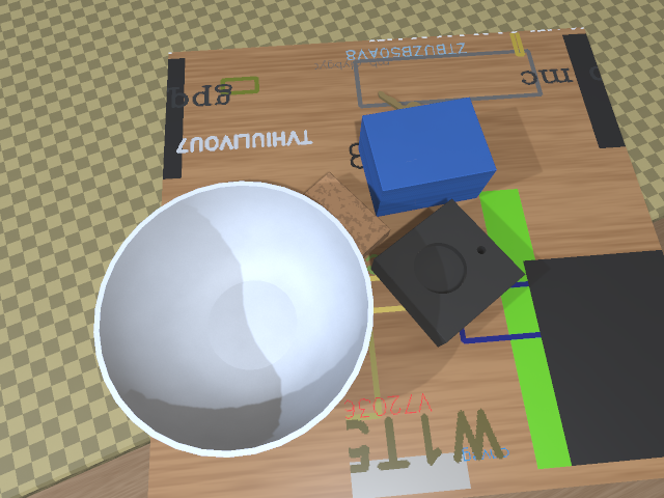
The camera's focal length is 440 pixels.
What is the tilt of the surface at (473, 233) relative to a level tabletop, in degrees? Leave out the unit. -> 0
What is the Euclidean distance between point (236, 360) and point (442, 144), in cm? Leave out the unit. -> 20.2
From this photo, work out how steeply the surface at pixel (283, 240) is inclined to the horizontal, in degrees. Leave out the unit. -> 51
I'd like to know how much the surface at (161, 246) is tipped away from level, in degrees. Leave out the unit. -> 70
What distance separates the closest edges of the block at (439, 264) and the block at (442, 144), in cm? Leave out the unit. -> 0.6
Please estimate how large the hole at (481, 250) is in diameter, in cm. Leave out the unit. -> 0.6
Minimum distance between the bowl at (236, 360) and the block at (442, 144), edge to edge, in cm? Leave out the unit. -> 4.5
